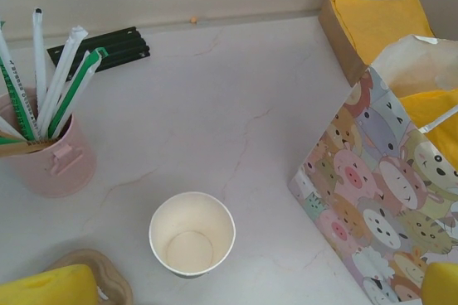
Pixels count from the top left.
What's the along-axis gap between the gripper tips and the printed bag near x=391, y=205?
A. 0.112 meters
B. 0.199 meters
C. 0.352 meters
B
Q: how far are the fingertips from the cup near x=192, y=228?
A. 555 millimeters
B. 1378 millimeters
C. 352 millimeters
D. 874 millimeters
C
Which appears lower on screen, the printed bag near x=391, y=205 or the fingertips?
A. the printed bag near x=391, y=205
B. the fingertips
B
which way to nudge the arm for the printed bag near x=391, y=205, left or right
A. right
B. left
A
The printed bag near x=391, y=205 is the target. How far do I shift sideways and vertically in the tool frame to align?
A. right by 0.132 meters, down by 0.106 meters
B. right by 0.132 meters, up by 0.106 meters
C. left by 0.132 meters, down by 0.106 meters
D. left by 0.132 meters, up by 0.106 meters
A
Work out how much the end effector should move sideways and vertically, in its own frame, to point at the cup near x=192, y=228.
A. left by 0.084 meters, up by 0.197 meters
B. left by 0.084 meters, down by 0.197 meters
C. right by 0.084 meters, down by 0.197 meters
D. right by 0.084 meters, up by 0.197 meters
B
